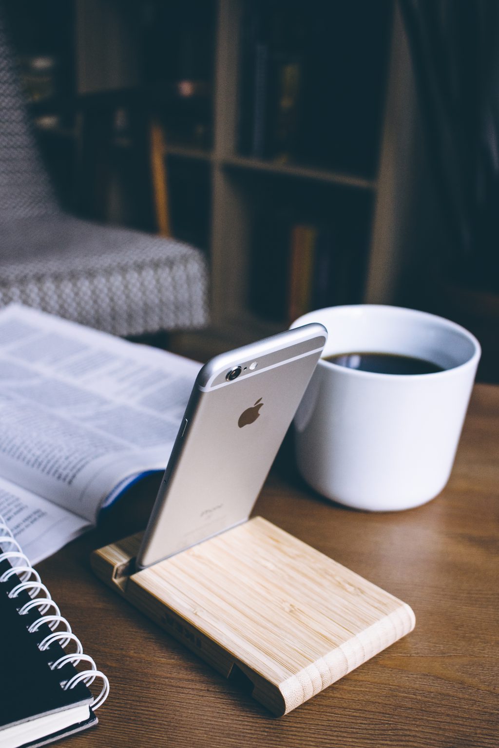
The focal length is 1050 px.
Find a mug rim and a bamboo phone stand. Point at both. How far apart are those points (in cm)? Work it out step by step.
Mug rim: at (409, 312), depth ≈ 54.6 cm
Bamboo phone stand: at (262, 609), depth ≈ 41.8 cm
Offset in the image plane ≈ 14.7 cm
Depth offset = 54.6 − 41.8 = 12.8 cm
Total distance = √(offset in the image plane² + depth offset²) = √(14.7² + 12.8²) = 19.5 cm
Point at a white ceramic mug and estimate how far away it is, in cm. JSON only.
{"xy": [384, 409], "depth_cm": 47.1}
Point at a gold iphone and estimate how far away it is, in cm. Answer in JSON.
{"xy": [230, 439], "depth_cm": 42.3}
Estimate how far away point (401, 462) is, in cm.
48.1
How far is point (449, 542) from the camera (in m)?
0.485
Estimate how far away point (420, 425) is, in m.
0.475
